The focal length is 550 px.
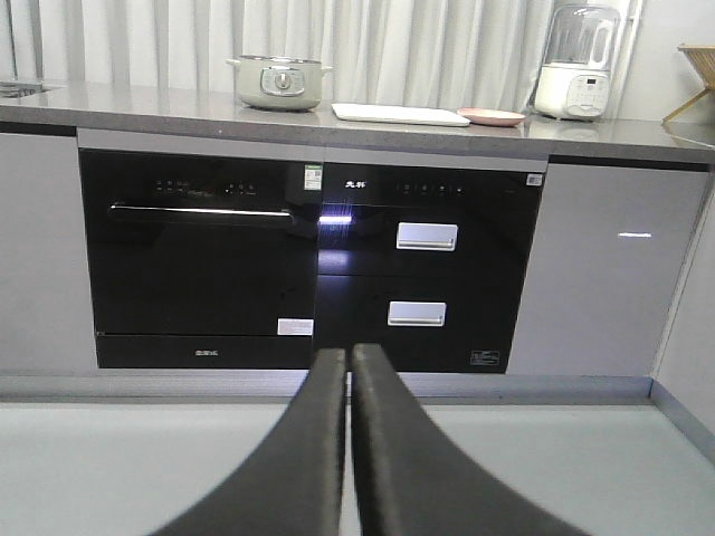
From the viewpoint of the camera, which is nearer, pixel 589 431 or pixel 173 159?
pixel 173 159

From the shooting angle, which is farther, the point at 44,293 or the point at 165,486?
the point at 44,293

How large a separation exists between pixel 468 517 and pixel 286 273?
1.44m

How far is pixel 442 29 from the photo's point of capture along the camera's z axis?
1.87 m

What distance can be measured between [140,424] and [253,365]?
1.089 feet

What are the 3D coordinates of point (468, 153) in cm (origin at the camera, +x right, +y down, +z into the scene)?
(31.8, -23.3, 141.3)

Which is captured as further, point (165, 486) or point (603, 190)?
point (603, 190)

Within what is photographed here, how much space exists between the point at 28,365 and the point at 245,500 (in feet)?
5.60

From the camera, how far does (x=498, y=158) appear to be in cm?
142.9

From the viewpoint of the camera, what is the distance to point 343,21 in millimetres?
1880

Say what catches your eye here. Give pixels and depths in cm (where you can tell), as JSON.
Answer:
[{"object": "lidded pot", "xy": [280, 82], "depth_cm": 148.0}, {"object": "pink plate", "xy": [491, 115], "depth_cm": 167.1}, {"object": "cream tray", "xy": [400, 113]}, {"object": "white blender", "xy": [577, 60], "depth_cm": 185.4}, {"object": "countertop", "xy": [134, 106]}]

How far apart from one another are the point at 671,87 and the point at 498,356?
1.23 meters

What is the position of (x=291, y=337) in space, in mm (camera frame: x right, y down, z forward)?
(-151, 265, 1566)

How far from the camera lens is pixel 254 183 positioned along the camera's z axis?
1.40 meters

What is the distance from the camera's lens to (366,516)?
92 mm

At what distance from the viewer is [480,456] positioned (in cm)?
148.3

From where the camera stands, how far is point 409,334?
160.1cm

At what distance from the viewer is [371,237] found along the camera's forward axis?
4.852 ft
